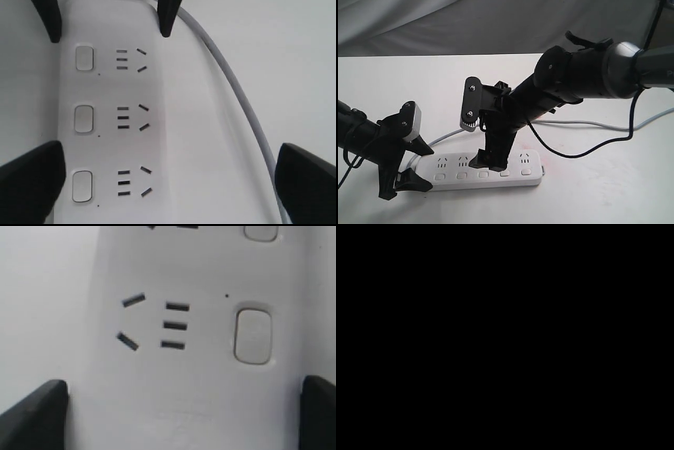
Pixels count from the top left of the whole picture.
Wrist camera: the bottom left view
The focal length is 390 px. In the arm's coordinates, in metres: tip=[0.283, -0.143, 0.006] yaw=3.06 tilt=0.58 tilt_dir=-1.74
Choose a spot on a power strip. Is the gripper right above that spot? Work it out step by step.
Power strip: at (190, 414)
Where the gripper would land: (185, 421)
Offset right in the image ≈ 0.001 m
Offset up in the image ≈ 0.002 m
Image right, in the arm's axes = (cos(yaw), sin(yaw)) = (cos(3.06), sin(3.06)) = (-0.997, 0.082)
Image up, in the arm's axes = (-sin(yaw), cos(yaw)) = (-0.082, -0.997)
Move = offset right × image right + offset up × image up = 0.001 × (-0.997, 0.082) + 0.002 × (-0.082, -0.997) = (-0.001, -0.002) m
Target = tip + move = (0.283, -0.143) + (-0.001, -0.002) = (0.282, -0.145) m
Distance to move = √((-0.001)² + (-0.002)²) = 0.002 m
Lined up (within 0.02 m)? 0.002 < 0.02, so yes
